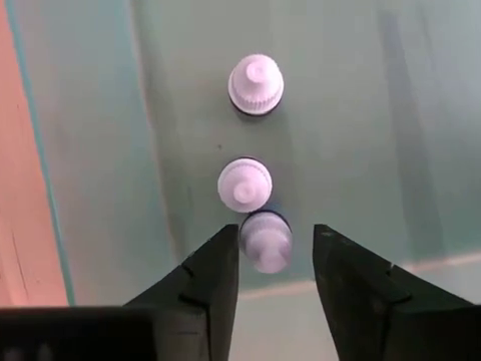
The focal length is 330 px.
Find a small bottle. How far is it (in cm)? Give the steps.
Position in the image: (266, 231)
Endpoints: (265, 211), (265, 272)
Apparent size = 272 - 211 = 61 px
Physical size ~ 2.1 cm
Depth = focal length * physical size / apparent size = 330 * 2.1 / 61 = 11.4 cm
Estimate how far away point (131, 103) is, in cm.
13.7
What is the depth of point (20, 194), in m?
0.140
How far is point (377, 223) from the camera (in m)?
0.142
